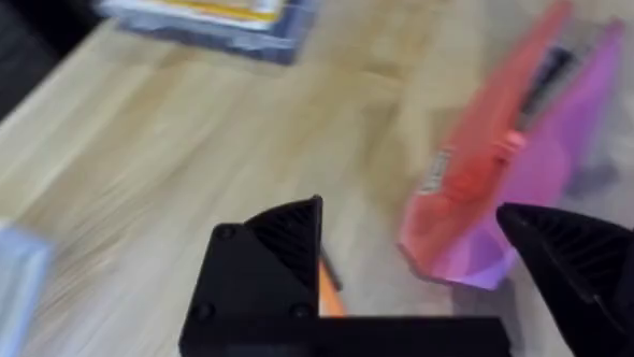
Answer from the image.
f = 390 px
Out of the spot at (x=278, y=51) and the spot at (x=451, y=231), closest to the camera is the spot at (x=451, y=231).
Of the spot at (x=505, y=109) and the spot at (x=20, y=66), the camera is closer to the spot at (x=505, y=109).
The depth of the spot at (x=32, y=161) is fourteen inches.
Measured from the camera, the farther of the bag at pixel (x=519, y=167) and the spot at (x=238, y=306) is the bag at pixel (x=519, y=167).
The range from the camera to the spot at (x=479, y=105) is ten inches.
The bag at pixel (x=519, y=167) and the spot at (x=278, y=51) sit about nine inches from each other.
